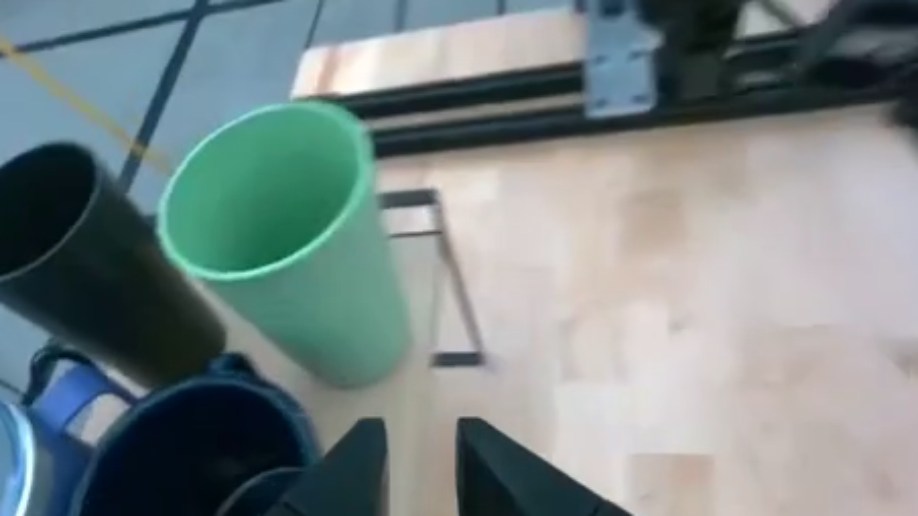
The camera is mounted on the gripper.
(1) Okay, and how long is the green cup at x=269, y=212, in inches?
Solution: roughly 4.5 inches
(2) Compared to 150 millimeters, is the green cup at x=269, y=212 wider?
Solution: no
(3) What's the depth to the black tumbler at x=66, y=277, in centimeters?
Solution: roughly 26.5 centimeters
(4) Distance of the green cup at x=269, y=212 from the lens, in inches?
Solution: roughly 11.4 inches
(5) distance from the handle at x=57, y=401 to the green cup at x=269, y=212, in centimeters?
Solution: roughly 11.9 centimeters
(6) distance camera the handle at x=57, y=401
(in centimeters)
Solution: roughly 27.1 centimeters
